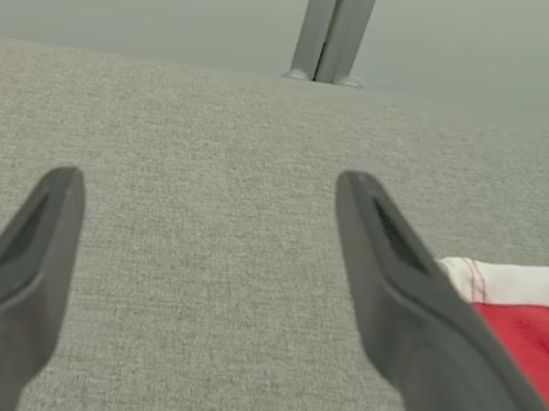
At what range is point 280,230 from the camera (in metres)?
0.295

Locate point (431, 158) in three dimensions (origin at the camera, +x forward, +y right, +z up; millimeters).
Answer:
(388, 92, 29)

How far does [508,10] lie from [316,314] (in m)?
0.623

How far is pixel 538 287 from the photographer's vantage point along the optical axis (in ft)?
0.935

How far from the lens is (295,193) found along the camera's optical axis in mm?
321

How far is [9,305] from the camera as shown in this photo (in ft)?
0.247

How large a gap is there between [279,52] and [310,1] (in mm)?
70

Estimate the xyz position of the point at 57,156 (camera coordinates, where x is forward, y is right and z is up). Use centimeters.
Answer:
(29.8, -10.7, 2.4)

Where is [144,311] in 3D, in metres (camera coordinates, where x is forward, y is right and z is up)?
(0.238, -0.049, -0.040)

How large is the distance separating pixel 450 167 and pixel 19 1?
52.8 centimetres

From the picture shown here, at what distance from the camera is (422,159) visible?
382 mm

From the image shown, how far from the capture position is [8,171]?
0.920ft

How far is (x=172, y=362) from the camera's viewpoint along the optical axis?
8.86 inches

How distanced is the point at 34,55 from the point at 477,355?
38.0 centimetres

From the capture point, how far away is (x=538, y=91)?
83.2cm

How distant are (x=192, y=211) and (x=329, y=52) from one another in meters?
0.524

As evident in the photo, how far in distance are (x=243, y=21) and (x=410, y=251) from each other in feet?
2.205

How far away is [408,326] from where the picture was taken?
0.270 ft
